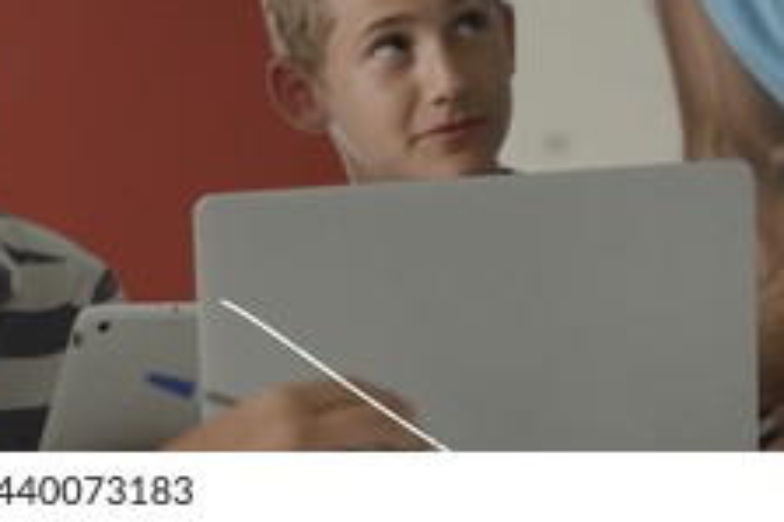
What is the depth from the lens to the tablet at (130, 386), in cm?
348.9
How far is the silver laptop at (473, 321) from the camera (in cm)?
339.9
